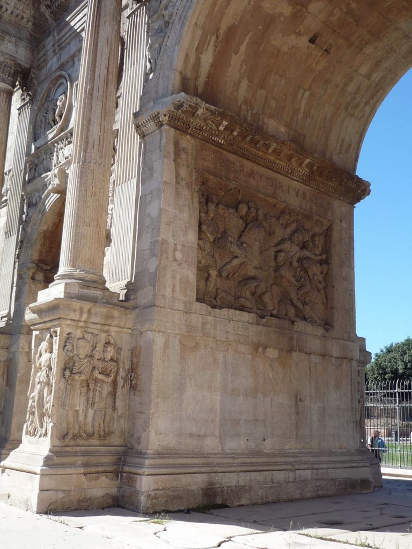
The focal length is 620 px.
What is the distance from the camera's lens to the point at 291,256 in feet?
43.4

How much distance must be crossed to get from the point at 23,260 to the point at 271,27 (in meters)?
8.04

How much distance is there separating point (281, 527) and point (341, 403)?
16.8 ft

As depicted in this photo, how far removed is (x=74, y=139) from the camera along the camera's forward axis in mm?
11492

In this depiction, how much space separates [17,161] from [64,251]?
22.3 feet

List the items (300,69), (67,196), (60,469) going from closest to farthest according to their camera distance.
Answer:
(60,469) < (67,196) < (300,69)

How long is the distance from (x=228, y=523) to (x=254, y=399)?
3103 mm

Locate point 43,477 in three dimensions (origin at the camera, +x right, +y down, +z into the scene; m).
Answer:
(-2.40, 3.01, 9.18)

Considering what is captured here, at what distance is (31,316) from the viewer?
1074 cm

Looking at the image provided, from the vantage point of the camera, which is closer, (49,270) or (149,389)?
(149,389)

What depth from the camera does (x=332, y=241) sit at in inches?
559

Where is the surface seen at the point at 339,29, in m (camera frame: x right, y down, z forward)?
(2.84, -5.22, 13.22)

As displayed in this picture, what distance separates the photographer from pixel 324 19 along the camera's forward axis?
12906 mm

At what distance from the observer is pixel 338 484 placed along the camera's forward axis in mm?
12570

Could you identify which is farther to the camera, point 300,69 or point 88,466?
point 300,69

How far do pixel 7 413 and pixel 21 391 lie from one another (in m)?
0.66

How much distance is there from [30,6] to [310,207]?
920 centimetres

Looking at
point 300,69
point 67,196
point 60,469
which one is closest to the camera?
point 60,469

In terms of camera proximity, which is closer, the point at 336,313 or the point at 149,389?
the point at 149,389

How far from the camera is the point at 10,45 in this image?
16.3 m

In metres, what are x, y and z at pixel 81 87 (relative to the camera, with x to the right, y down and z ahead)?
(-2.35, -3.54, 11.72)

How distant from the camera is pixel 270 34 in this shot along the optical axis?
1265 centimetres

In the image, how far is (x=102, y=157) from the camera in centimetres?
1136
